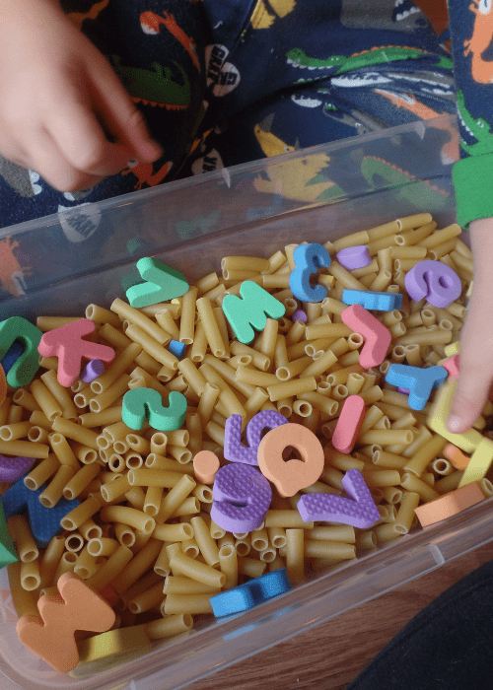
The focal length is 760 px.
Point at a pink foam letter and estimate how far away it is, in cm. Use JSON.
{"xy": [72, 349], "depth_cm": 41.8}
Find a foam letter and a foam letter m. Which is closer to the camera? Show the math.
Foam letter: at (64, 622), depth ~ 34.3 cm
Foam letter m: at (250, 310), depth ~ 44.8 cm
Compare the depths: 34.3 < 44.8
Closer: foam letter
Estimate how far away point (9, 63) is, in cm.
37.1
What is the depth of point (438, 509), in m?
0.387
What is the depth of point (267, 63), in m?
0.474
